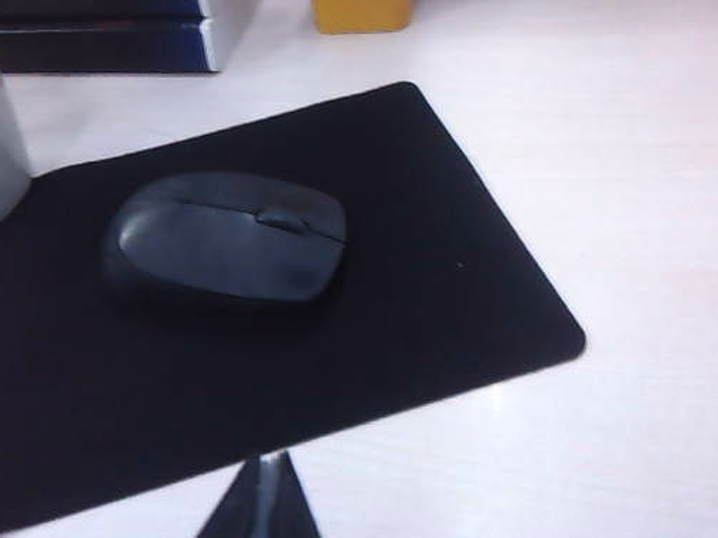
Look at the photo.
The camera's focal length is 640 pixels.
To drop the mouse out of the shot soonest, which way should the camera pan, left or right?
right

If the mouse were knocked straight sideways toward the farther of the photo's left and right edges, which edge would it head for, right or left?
right

